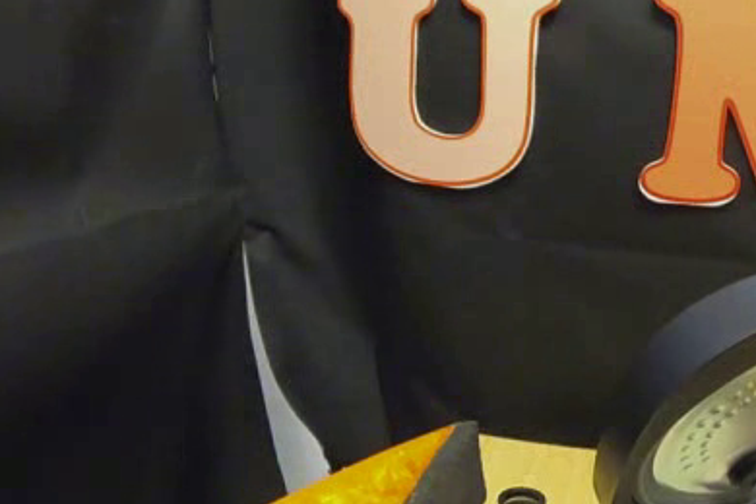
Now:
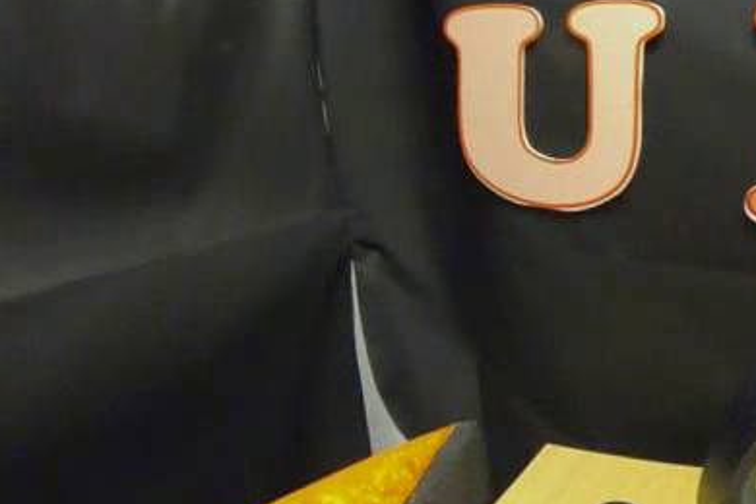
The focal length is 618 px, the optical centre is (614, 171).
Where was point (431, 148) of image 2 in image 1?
[322, 124]
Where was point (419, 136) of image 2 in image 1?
[311, 112]
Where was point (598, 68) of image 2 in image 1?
[492, 43]
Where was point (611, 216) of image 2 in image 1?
[503, 193]
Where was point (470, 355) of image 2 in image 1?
[366, 338]
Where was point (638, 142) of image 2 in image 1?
[532, 118]
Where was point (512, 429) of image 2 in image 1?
[410, 413]
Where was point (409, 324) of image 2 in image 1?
[303, 306]
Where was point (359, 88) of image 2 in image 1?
[251, 63]
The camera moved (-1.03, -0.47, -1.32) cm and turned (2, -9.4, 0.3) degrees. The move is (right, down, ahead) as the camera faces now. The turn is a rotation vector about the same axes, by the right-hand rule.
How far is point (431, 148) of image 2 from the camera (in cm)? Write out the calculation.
In image 1: (322, 124)
Lens distortion: too large to triangulate
Depth by eye ≈ 98.1 cm
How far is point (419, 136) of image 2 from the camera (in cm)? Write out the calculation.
In image 1: (311, 112)
Lens distortion: too large to triangulate
Depth by eye ≈ 97.9 cm
